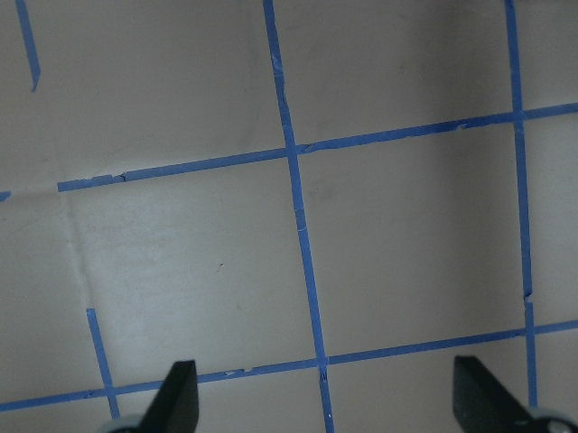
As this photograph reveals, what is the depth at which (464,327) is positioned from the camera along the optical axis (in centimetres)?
46.7

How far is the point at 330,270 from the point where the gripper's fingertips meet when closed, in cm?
29.7

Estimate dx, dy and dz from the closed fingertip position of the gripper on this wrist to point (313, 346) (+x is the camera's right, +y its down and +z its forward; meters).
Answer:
(0.011, 0.090, 0.310)

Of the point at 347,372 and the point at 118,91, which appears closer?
the point at 118,91

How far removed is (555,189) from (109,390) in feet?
1.773

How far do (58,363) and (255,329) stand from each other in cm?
22.7

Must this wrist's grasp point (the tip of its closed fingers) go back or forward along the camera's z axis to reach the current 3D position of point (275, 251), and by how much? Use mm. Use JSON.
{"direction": "forward", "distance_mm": 291}

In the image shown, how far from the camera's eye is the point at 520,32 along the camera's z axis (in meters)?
0.416

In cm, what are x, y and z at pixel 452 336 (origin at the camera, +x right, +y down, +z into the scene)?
(17.8, 13.8, 46.9)

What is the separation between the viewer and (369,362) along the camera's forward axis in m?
0.473

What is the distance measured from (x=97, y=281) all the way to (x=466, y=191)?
16.11 inches

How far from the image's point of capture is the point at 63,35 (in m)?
0.412

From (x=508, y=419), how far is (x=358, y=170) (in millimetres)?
343

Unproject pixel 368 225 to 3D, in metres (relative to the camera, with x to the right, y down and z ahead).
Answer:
(0.079, 0.012, 0.447)

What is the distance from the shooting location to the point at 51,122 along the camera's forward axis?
42.6 centimetres

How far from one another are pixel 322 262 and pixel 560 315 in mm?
275

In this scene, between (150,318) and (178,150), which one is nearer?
(178,150)

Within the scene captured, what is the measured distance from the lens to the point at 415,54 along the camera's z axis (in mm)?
419

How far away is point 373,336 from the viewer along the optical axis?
46.8 centimetres

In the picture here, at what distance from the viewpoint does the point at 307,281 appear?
457mm

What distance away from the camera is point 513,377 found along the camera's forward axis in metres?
0.478

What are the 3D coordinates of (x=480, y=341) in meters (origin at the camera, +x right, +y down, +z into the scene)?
(0.210, 0.144, 0.470)

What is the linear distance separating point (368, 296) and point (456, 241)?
11.2cm

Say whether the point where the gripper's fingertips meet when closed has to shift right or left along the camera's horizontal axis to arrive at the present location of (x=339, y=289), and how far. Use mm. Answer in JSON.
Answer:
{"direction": "right", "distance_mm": 38}

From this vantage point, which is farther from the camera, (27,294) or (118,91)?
(27,294)
